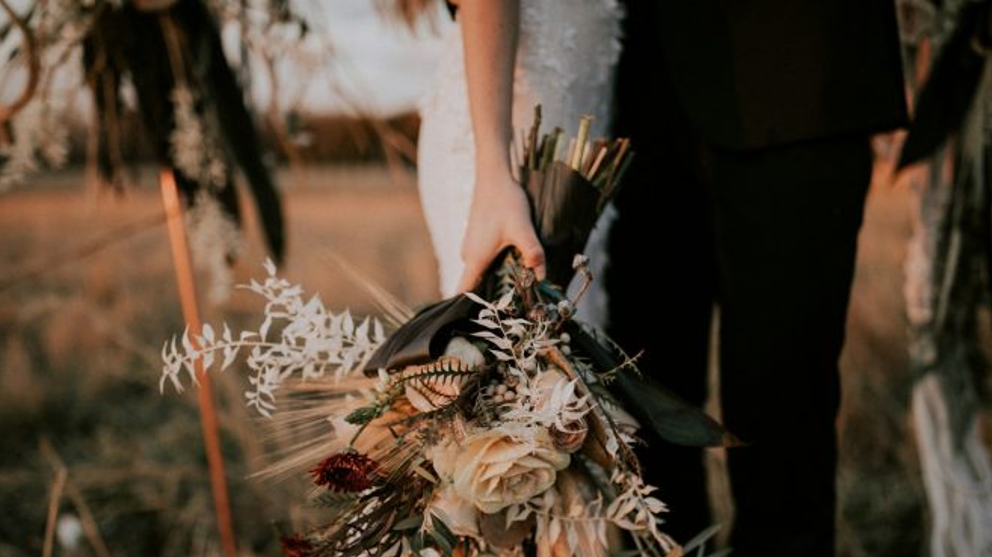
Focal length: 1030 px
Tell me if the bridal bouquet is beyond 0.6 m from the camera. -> yes
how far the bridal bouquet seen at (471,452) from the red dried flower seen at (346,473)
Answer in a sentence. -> The real-world distance between the bridal bouquet seen at (471,452) and the red dried flower seen at (346,473) is approximately 0.106 m.
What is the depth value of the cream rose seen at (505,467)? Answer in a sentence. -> The camera is separated from the cream rose seen at (505,467) by 0.841 m.
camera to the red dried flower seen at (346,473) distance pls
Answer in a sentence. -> The red dried flower seen at (346,473) is at a depth of 0.856 m.
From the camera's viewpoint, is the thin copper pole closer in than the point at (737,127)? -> no
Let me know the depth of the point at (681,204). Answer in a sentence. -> From the lens, the point at (681,204) is about 1.235 m away.
